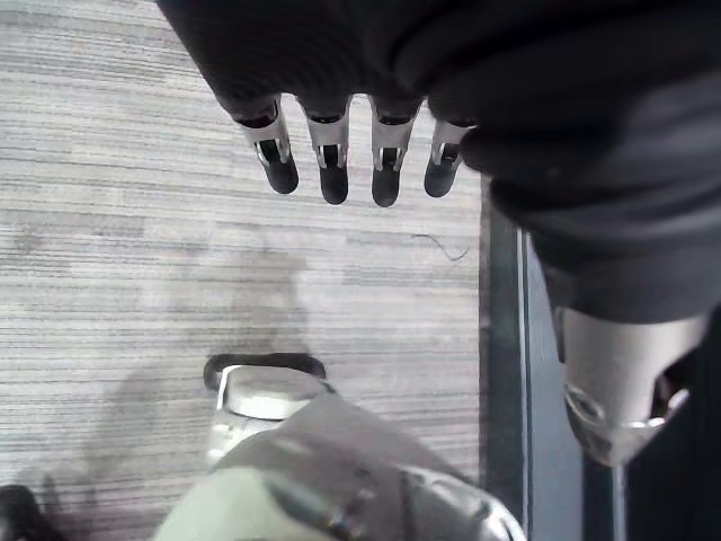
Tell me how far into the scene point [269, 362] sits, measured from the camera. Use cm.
55.3 cm.
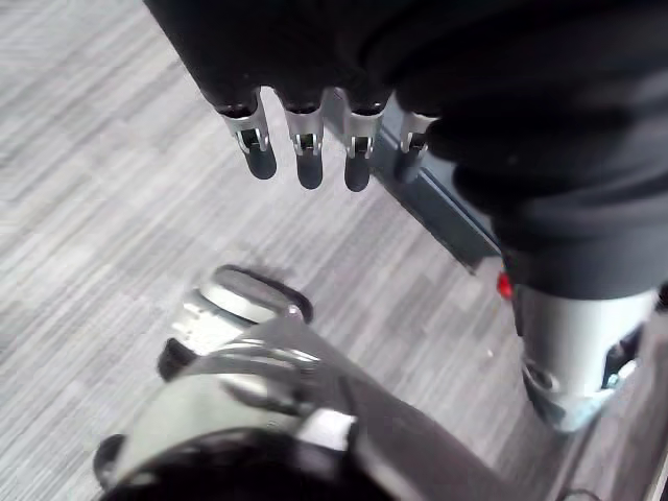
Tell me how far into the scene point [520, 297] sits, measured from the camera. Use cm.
8.5 cm.
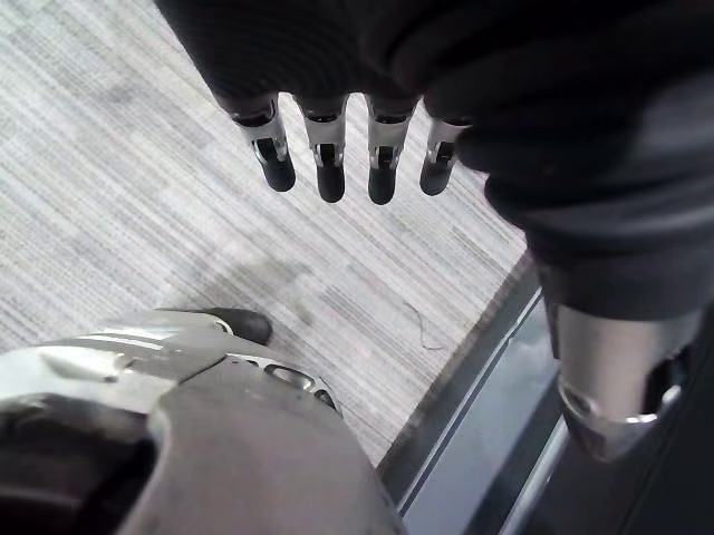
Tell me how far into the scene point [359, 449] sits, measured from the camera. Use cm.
16.7 cm.
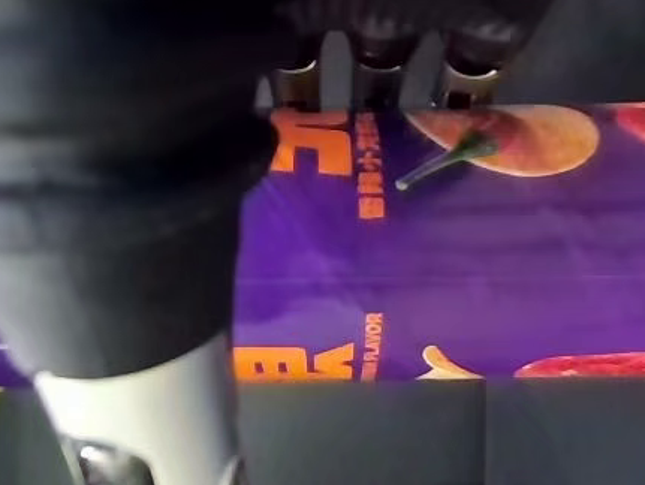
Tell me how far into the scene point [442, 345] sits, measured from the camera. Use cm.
9.4 cm.
